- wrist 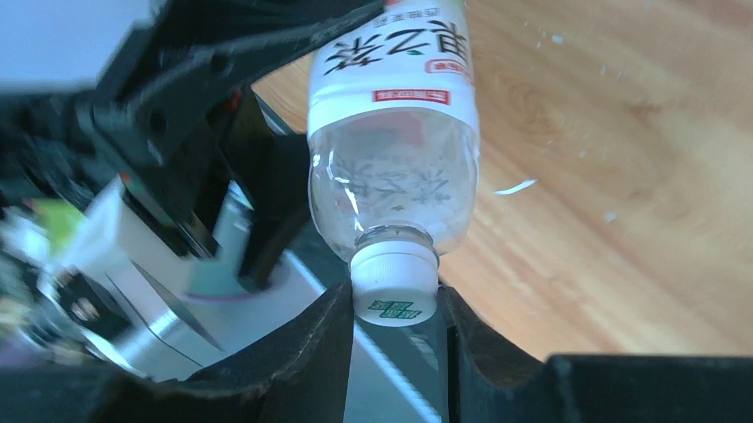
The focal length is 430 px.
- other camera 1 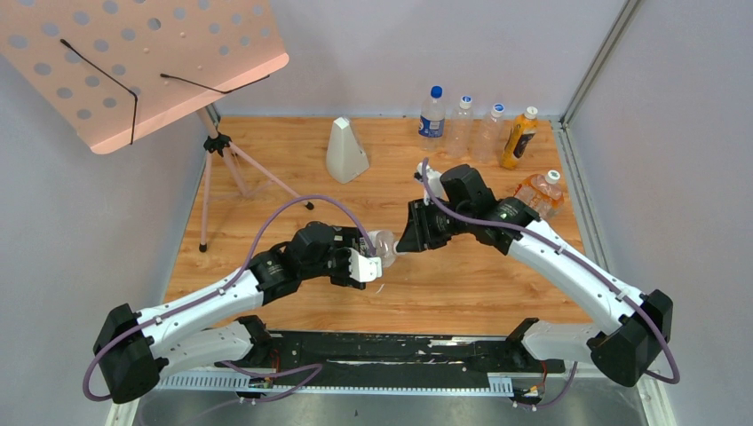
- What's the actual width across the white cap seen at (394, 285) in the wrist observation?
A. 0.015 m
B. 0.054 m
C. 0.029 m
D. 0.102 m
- C
